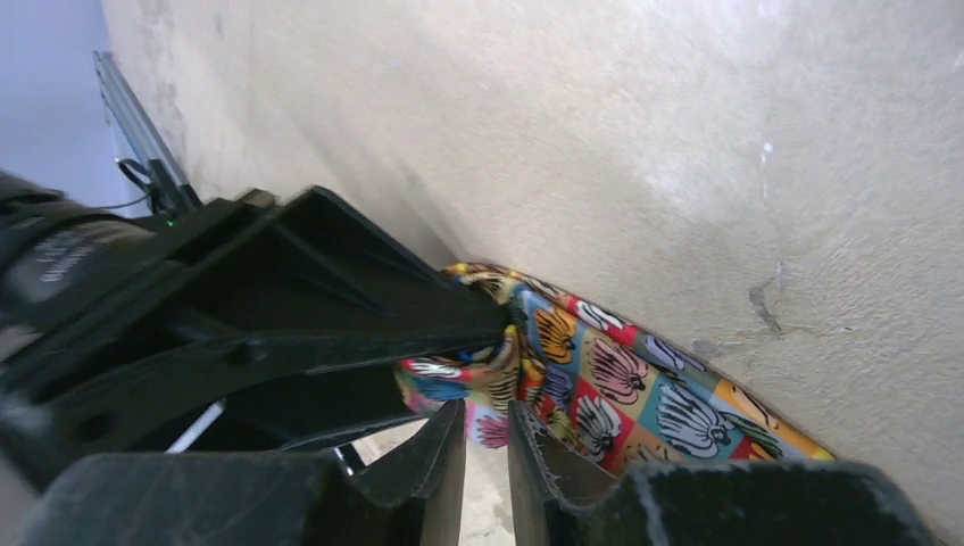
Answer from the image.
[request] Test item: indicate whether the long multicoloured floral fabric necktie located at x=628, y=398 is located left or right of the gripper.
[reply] Right!
